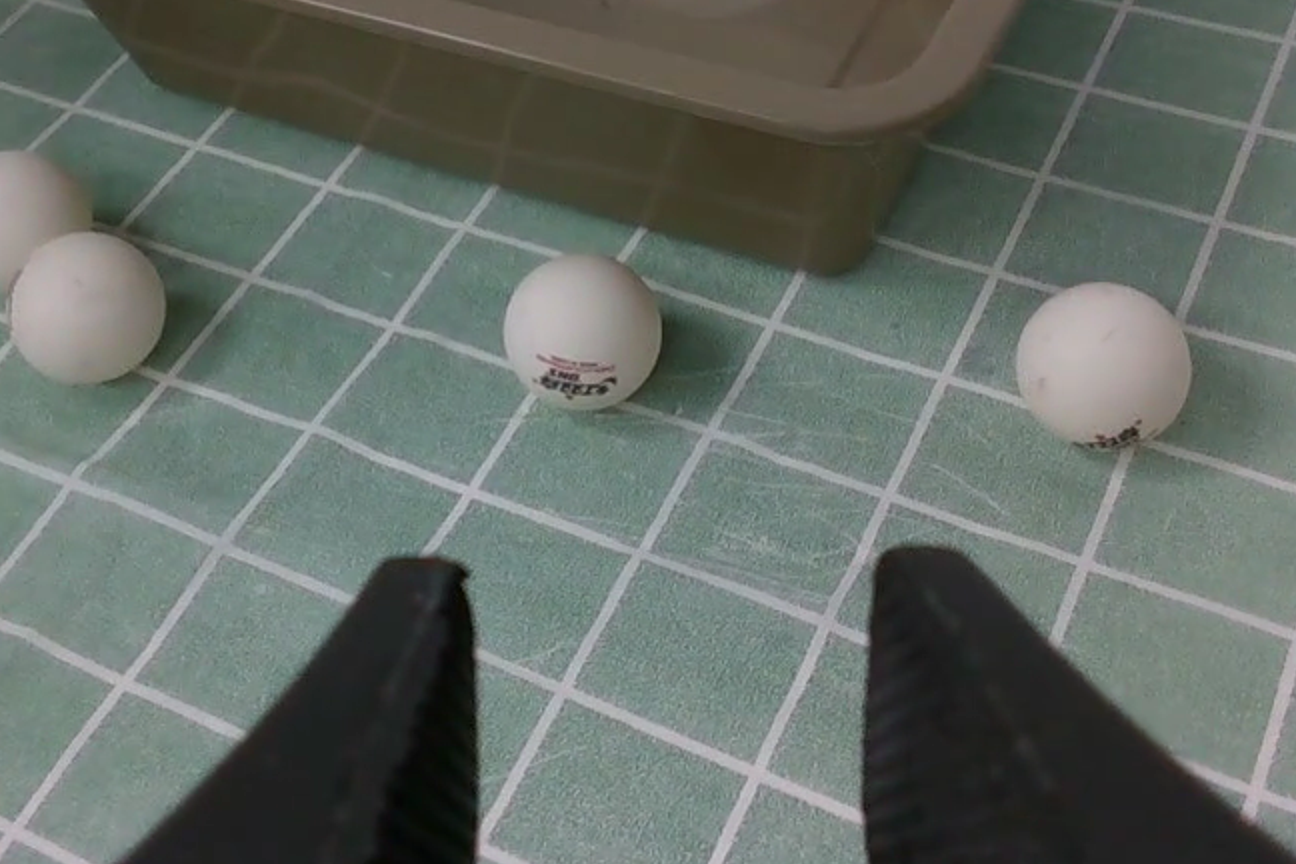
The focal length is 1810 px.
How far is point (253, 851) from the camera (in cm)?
7.9
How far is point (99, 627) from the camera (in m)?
0.439
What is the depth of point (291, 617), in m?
0.436
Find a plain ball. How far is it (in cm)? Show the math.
Position in the image: (1103, 343)
Edges: (1017, 365), (1191, 365)
Size in the image = 1191 - 1017 = 174 px
Actual size: about 4.0 cm
Depth = focal length * actual size / size in the image = 1810 * 4.0 / 174 = 41.6 cm
